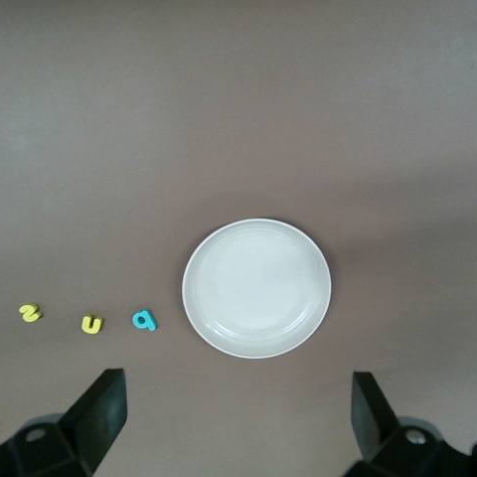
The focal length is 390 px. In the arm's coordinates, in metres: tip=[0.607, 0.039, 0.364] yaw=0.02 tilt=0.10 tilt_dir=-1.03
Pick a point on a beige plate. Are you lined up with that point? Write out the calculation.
Beige plate: at (256, 288)
Where the gripper would land: (242, 230)
Gap right in the image ≈ 0.017 m
Gap up in the image ≈ -0.083 m
Image right, in the arm's axes = (cos(yaw), sin(yaw)) = (cos(0.02), sin(0.02)) = (1.000, 0.020)
Image up, in the arm's axes = (-sin(yaw), cos(yaw)) = (-0.020, 1.000)
Move = gap right × image right + gap up × image up = 0.017 × (1.000, 0.020) + (-0.083) × (-0.020, 1.000) = (0.019, -0.083) m
Target = tip + move = (0.607, 0.039) + (0.019, -0.083) = (0.626, -0.044) m
Length of the move = √(0.019² + (-0.083)²) = 0.085 m
Lined up (within 0.02 m)? 0.085 ≥ 0.02, so no
